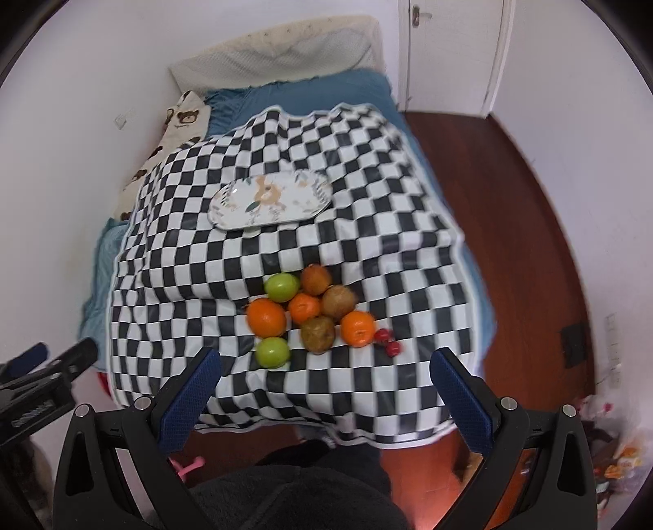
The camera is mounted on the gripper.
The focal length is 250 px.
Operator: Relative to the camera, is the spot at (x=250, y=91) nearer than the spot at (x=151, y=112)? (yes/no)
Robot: No.
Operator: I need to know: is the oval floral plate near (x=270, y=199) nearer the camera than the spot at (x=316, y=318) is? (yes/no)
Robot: No.
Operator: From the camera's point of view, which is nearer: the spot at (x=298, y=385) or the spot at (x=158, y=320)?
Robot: The spot at (x=298, y=385).
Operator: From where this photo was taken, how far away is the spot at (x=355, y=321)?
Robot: 0.406 m.
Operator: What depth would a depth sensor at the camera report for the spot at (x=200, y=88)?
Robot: 1.276 m.
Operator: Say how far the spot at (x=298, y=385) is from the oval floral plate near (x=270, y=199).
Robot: 0.382 m.
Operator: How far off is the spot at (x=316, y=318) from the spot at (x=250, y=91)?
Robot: 1.686 m.
